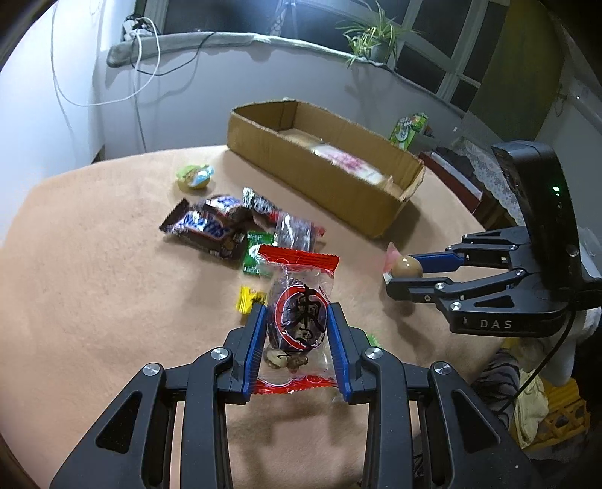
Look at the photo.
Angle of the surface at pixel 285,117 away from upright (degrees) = 4
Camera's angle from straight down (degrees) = 43
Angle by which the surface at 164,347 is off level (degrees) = 0
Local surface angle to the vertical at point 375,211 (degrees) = 7
